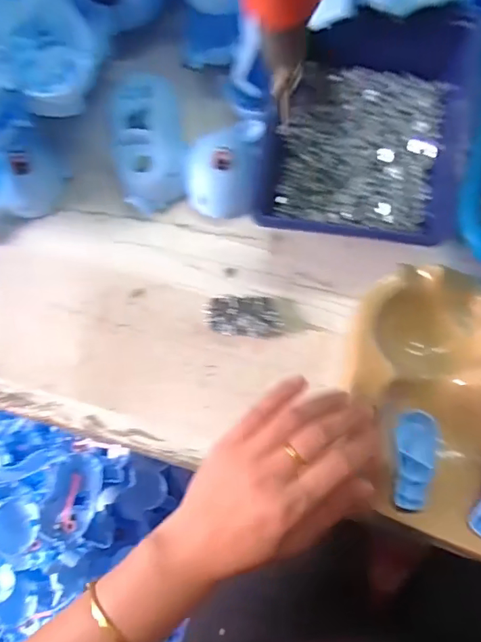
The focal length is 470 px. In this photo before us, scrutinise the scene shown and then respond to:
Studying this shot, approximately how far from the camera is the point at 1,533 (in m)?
0.57

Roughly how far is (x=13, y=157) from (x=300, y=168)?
0.24m

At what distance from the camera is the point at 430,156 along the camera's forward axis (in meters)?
0.39

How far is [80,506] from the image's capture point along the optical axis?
615 mm

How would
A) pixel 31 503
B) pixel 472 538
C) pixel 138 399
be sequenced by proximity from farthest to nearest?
pixel 31 503 > pixel 138 399 > pixel 472 538

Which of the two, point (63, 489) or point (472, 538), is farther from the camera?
point (63, 489)

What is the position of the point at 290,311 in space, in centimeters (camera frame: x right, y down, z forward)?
(4.1, -0.5, 38.9)

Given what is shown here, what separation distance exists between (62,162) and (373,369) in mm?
326

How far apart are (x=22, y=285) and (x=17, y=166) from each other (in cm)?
9.7

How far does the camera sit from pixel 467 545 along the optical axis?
28.9 cm

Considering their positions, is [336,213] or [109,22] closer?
[336,213]

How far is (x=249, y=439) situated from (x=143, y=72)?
0.35 meters

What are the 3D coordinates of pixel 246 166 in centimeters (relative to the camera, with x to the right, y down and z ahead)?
(0.5, -11.9, 39.8)

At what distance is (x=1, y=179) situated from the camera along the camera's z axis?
393 millimetres

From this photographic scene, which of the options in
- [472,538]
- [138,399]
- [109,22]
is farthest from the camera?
[109,22]

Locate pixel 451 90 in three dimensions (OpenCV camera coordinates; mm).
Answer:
(161, -172, 390)

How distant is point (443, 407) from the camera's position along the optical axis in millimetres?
321

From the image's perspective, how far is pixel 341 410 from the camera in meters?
0.28

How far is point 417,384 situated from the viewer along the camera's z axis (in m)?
0.33

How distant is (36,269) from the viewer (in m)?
0.43

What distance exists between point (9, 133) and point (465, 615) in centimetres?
62.3

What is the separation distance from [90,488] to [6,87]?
471 millimetres

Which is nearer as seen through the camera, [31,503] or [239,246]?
[239,246]
